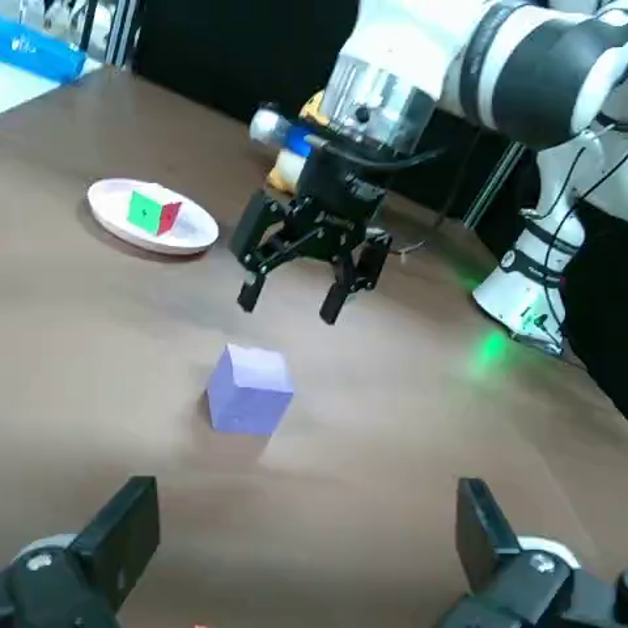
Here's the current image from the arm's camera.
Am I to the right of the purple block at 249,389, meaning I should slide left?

yes

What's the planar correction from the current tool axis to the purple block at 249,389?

left: 2.9 inches, down: 1.8 inches

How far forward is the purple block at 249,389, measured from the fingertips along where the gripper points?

roughly 11.4 inches

